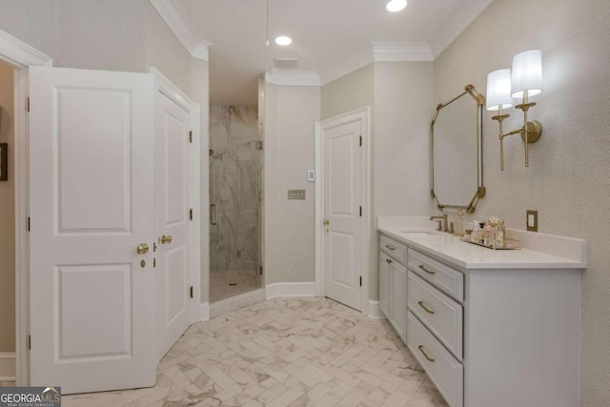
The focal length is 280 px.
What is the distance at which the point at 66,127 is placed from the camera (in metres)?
1.70

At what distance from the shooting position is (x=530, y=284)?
1374 mm

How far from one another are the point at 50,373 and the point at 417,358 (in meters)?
2.31

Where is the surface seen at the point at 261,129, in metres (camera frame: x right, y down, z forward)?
(-0.52, -0.89, 3.36)

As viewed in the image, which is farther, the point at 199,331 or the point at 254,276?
the point at 254,276

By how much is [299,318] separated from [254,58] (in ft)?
9.21

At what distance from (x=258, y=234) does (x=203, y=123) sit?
1.47m

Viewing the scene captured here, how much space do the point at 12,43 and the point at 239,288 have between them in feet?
9.61

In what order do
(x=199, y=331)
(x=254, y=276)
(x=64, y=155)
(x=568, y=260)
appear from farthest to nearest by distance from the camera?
(x=254, y=276) > (x=199, y=331) > (x=64, y=155) > (x=568, y=260)

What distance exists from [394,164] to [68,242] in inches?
106

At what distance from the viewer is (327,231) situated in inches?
134

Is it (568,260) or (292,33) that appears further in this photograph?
(292,33)

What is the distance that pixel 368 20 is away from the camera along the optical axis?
2426 millimetres

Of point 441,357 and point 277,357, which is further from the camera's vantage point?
point 277,357

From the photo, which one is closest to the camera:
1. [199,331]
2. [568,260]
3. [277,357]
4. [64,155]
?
[568,260]

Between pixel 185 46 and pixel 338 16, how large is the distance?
4.59ft

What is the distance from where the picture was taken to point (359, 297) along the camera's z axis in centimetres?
304

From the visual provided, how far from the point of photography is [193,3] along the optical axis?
86.8 inches

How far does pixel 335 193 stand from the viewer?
3.28 meters

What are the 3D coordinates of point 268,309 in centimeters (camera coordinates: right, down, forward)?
(-40, 116, 309)

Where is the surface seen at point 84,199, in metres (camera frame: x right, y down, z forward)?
(-1.35, -0.02, 1.72)

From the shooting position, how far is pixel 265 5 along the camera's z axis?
7.34 ft

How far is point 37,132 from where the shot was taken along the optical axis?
1.65 m
